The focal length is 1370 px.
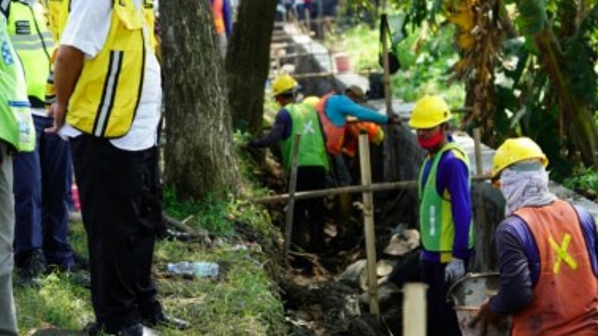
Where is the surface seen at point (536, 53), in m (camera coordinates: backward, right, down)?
(-11.77, 2.05, -0.99)

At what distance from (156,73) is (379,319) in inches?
185

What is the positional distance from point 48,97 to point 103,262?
7.02 ft

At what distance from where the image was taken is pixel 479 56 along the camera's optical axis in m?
12.6

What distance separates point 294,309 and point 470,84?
324 centimetres

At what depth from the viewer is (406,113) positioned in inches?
624

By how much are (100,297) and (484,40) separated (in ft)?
20.7

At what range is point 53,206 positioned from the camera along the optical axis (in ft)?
29.1

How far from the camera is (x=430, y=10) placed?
40.0 feet

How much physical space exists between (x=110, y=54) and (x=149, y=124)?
0.43m

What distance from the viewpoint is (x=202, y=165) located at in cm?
1128

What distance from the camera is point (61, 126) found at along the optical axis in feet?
22.8

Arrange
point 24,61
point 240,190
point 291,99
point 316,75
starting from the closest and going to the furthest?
point 24,61 → point 240,190 → point 291,99 → point 316,75

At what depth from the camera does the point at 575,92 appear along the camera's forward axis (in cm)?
1170

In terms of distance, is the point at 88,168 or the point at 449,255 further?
the point at 449,255

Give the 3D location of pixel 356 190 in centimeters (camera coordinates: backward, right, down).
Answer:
(-1220, 51, 20)

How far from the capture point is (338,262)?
14391 mm

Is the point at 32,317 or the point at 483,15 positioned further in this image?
the point at 483,15

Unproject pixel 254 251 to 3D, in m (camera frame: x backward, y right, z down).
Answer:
(-10.53, -0.34, 0.64)

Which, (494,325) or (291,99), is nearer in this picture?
(494,325)

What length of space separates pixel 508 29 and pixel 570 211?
21.4ft

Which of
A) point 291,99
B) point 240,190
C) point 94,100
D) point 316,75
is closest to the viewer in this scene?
point 94,100

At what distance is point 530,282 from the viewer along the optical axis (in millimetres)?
6409
